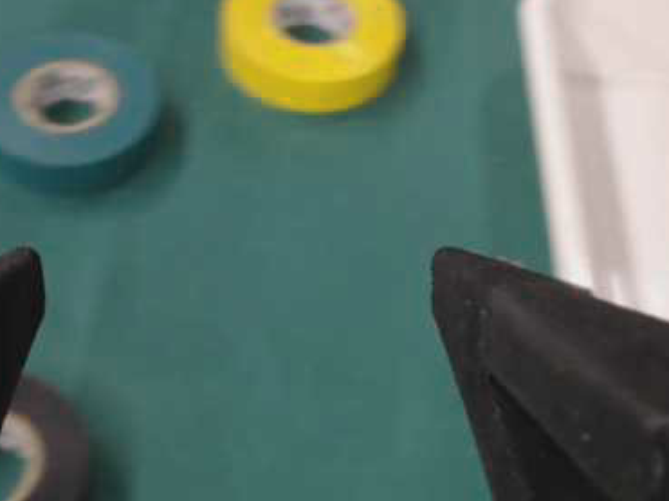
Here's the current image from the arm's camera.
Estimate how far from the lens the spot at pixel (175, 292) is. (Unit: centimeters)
I'd say 40.9 centimeters.
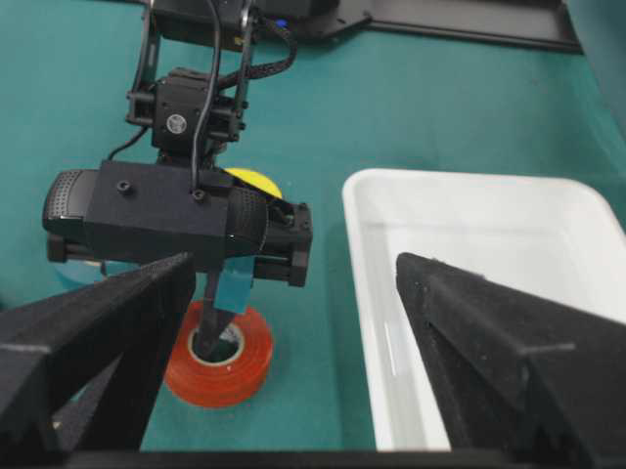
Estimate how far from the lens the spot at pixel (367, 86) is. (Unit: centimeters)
I'd say 66.8 centimeters.
